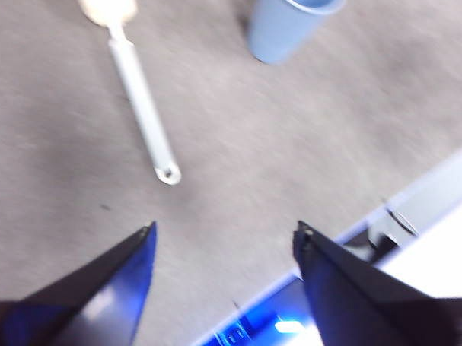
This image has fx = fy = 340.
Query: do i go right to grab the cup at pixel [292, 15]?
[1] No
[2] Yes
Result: 2
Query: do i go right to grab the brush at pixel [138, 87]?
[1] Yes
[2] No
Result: 2
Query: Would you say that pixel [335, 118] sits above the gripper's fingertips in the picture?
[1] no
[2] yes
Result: 2
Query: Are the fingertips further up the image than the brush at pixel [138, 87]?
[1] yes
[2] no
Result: 2
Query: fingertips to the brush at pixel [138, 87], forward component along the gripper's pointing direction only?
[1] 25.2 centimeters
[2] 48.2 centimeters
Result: 1
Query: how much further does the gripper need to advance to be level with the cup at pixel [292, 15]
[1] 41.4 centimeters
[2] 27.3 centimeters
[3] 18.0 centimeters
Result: 2
